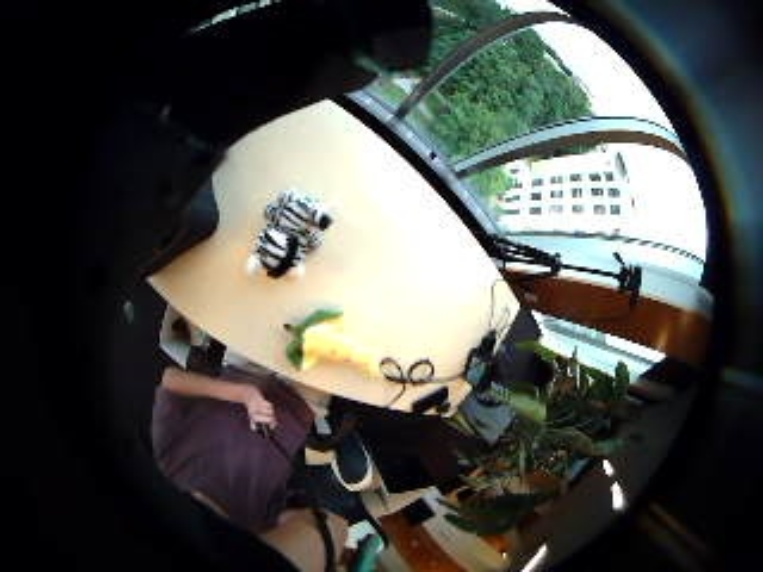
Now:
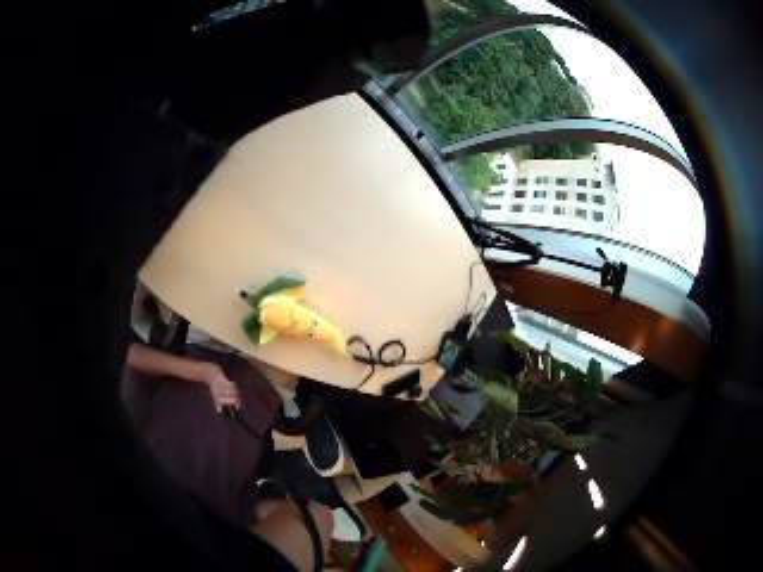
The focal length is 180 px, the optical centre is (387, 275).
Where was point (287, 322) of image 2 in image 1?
[327, 349]
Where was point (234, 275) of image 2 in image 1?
[278, 309]
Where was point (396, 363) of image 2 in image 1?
[425, 381]
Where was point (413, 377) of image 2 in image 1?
[442, 394]
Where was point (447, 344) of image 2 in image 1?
[473, 361]
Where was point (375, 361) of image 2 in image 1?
[405, 379]
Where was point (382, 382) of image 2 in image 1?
[412, 399]
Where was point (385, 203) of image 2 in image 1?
[408, 236]
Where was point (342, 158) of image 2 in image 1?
[367, 198]
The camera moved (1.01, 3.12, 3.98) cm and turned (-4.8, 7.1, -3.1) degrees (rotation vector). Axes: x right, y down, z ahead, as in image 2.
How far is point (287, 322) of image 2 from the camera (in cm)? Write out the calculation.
In image 1: (327, 349)
Lens distortion: too large to triangulate
Depth ≈ 30.4 cm
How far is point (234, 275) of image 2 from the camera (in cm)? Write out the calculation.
In image 1: (278, 309)
Lens distortion: too large to triangulate
Depth ≈ 26.9 cm
